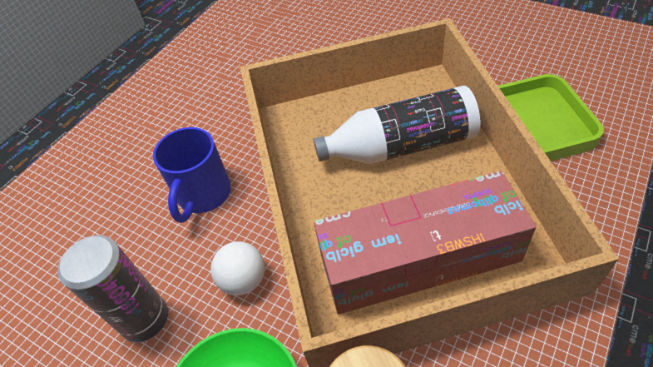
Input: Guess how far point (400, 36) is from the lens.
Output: 69.1 cm
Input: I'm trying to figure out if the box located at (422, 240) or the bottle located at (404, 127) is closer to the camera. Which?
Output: the box
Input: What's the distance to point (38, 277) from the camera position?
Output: 59.8 cm
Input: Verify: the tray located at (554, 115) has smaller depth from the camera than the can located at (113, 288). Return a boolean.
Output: false
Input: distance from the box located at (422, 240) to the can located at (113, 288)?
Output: 28.7 cm
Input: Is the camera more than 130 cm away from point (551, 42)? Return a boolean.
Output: false
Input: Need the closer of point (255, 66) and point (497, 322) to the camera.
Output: point (497, 322)
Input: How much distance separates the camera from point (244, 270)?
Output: 51.9 cm
